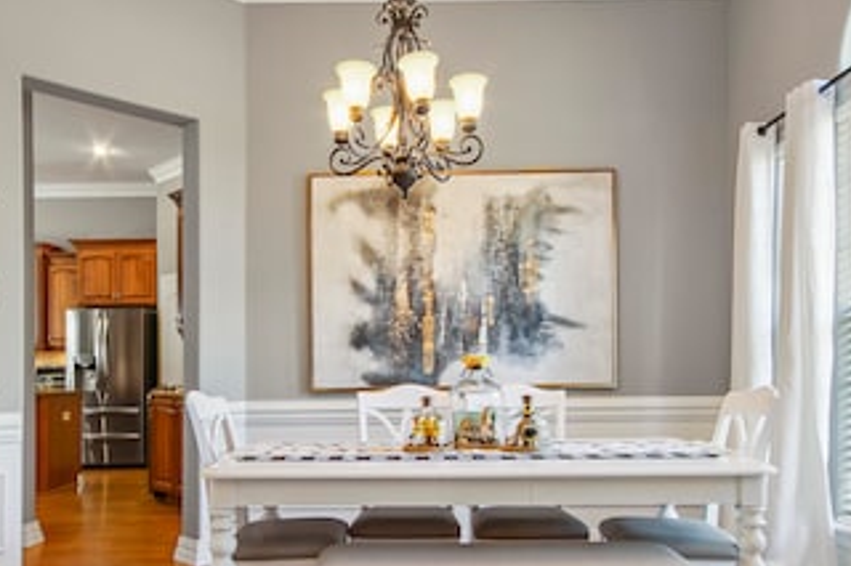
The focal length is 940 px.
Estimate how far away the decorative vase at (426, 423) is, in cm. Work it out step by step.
Edge pixels: (424, 395), (424, 452)
Actual span ≈ 21.0 cm
Span in the image = 452 - 395 = 57 px
Depth = focal length × actual span / span in the image = 940 × 21.0 / 57 = 346.3 cm
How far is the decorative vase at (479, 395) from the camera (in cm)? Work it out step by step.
Edge pixels: (476, 353), (476, 449)
Actual span ≈ 35.6 cm
Span in the image = 449 - 353 = 96 px
Depth = focal length × actual span / span in the image = 940 × 35.6 / 96 = 348.6 cm
